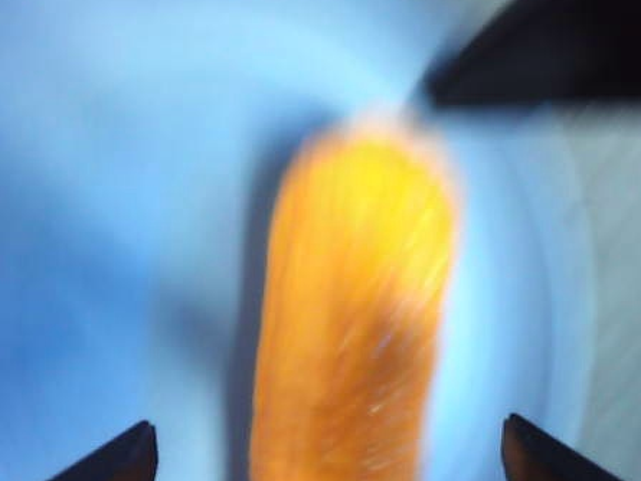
depth of the surface at column 473, row 49
Use centimetres. -> 13.6 cm.
What's the distance from my viewpoint to the surface at column 189, row 393, in centimetres? -> 20.4 cm.
Guess how far the surface at column 487, row 268 is from the lens. Use centimetres. -> 27.7 cm.
distance camera the surface at column 471, row 339
Use centimetres. -> 26.3 cm.
Tell me the distance between the camera and the surface at column 445, row 435. Use centimetres. -> 24.7 cm.
What depth does the camera see the surface at column 147, row 249 at, in centimetres? -> 19.9 cm.
